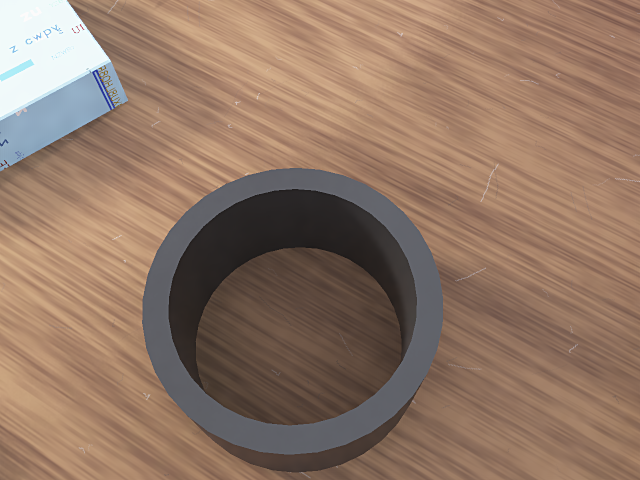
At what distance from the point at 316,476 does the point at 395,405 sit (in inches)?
2.18

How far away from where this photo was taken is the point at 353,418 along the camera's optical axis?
19.9cm

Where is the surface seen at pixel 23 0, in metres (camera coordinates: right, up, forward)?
(-0.123, 0.099, 0.289)

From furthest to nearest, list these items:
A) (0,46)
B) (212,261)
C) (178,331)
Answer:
(0,46), (212,261), (178,331)

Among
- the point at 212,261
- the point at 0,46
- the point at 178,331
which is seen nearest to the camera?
the point at 178,331

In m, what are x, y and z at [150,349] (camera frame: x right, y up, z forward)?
(-0.050, -0.033, 0.208)

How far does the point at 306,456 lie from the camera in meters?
0.201

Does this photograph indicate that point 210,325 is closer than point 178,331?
No

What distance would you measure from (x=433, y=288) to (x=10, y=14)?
20.7cm

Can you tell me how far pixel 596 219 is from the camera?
0.277m

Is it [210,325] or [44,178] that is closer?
[210,325]

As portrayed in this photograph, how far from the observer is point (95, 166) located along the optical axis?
28.9cm

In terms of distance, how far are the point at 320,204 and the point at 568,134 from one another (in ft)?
0.402

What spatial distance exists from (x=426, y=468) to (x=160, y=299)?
0.107 metres

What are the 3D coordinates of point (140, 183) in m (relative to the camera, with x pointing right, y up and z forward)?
(-0.073, 0.023, 0.285)

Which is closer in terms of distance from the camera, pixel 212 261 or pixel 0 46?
pixel 212 261

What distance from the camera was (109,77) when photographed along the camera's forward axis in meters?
0.283

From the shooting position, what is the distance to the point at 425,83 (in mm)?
304

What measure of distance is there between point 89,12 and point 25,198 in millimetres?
97

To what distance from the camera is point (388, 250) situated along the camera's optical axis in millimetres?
234

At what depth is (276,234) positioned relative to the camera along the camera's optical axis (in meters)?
0.260

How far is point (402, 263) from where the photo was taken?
8.90 inches

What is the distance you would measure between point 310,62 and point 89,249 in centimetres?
12.5
